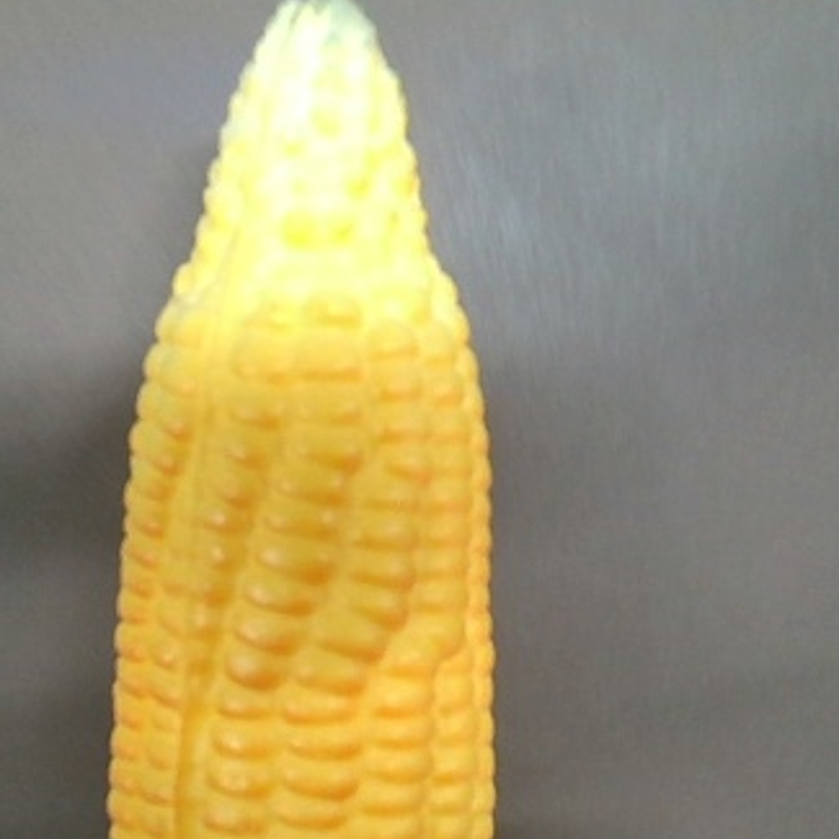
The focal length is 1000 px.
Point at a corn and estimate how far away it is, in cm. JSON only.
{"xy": [303, 768], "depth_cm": 11.2}
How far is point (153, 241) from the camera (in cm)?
14.6
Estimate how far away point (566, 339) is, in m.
0.15
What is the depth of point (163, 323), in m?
0.12
